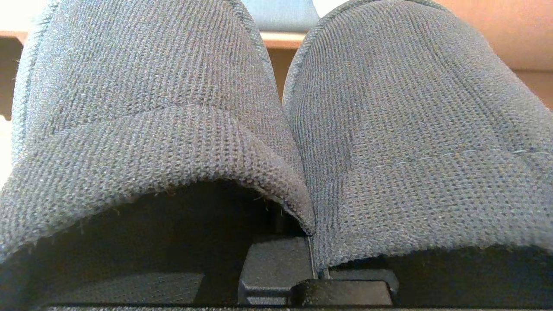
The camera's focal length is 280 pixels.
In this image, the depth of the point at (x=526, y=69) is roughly 1152 millimetres.
